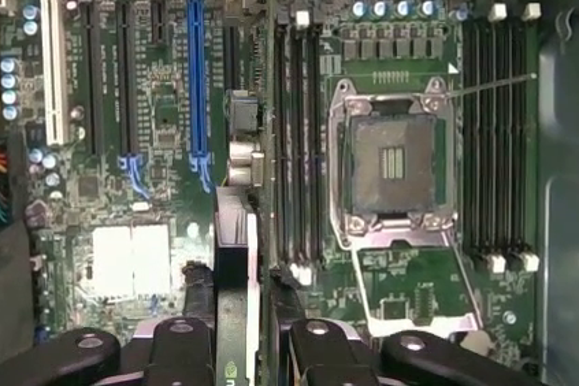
Input: Would turning the camera to the right make the CPU socket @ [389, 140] drift toward the edge of the frame?
Output: no
Input: After spinning the image a full circle, would the CPU socket lie right or left of centre?
Output: right
